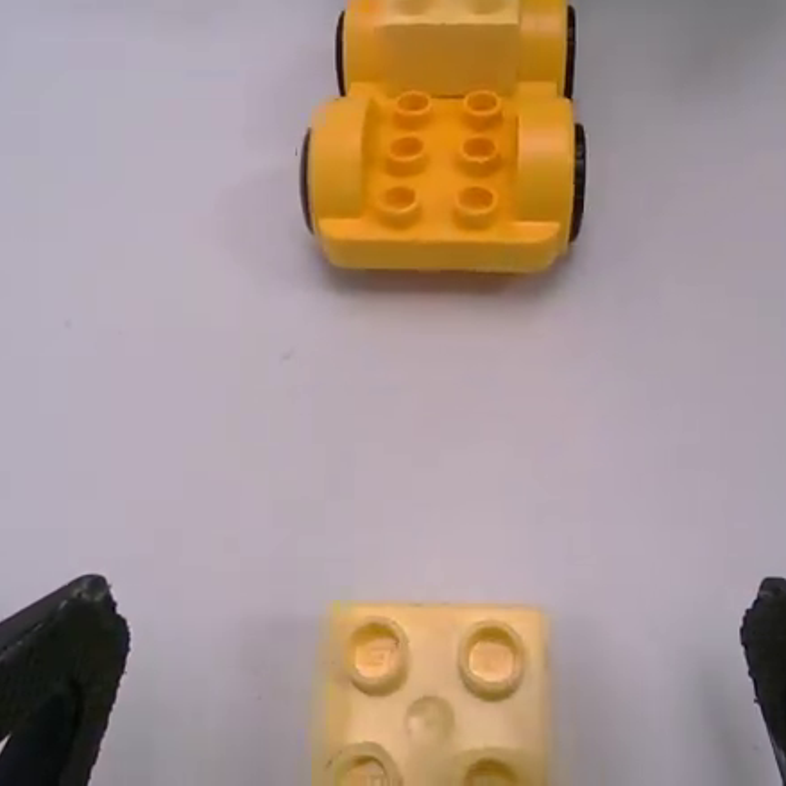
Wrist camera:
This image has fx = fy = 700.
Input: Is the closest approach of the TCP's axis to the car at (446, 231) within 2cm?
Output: no
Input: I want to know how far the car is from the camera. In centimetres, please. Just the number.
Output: 15
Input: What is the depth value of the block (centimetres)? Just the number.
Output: 10
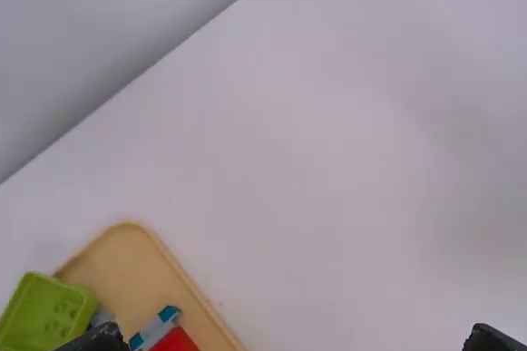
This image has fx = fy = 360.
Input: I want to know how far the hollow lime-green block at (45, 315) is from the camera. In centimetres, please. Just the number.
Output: 30
